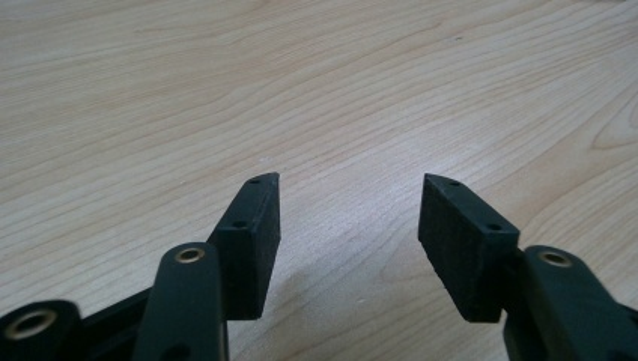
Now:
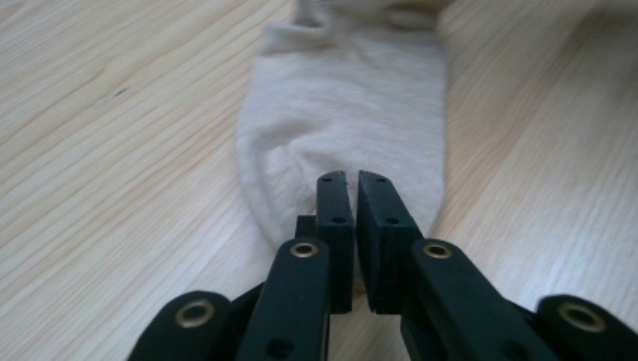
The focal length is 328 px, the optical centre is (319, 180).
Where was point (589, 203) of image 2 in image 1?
out of view
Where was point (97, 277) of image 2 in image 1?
[474, 131]
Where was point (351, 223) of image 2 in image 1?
on the gripper
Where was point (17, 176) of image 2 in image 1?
[398, 66]
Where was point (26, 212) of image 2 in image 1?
[412, 86]
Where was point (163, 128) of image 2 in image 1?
[495, 65]
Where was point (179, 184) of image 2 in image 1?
[518, 98]
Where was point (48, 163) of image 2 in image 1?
[417, 64]
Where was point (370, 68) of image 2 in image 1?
out of view
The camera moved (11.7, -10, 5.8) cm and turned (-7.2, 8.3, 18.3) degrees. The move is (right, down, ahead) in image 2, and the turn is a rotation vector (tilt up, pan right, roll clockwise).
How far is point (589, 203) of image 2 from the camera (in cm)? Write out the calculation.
Match in image 1: out of view, so can't triangulate
Depth ~ 11.5 cm
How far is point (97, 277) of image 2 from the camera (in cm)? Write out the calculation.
Match in image 1: (474, 131)
Lens distortion: small
With the camera's turn undone = (474, 131) rotated by (7.2, -8.3, -18.3) degrees = (395, 54)
Parallax in x = 395 - 97 = 298 px
Pixels from centre = 395 - 319 = 76 px
Depth = (focal length * move right - pixels from centre * move ahead) / parallax = (328 * 11.7 - 76 * 5.8) / 298 = (3837.6 - 440.8) / 298 = 3396.8 / 298 = 11.4 cm
